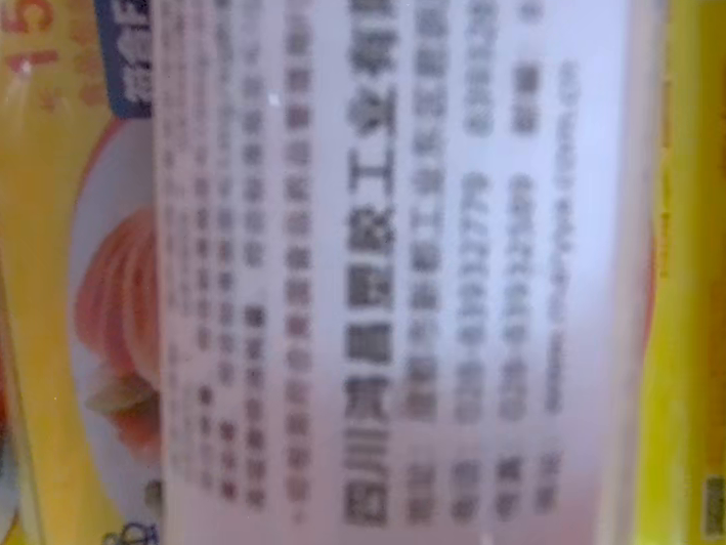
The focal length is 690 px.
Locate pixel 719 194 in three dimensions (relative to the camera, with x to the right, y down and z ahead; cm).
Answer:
(5.5, -1.1, 10.4)

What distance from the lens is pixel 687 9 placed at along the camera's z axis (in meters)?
0.102

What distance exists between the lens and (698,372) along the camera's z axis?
0.350 ft

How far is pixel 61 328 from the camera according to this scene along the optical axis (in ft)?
0.332

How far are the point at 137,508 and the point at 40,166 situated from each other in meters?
0.050

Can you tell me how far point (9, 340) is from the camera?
0.342ft

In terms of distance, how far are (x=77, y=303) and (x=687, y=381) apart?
0.094m

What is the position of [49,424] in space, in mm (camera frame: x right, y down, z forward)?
(-46, 21, 103)

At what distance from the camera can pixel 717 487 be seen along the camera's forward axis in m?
0.109

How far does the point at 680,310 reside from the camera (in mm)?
105

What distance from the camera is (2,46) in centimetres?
9.9

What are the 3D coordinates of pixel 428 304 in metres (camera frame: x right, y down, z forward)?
(0.005, 0.002, 0.046)

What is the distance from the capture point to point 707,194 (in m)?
0.104

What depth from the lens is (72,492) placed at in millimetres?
104
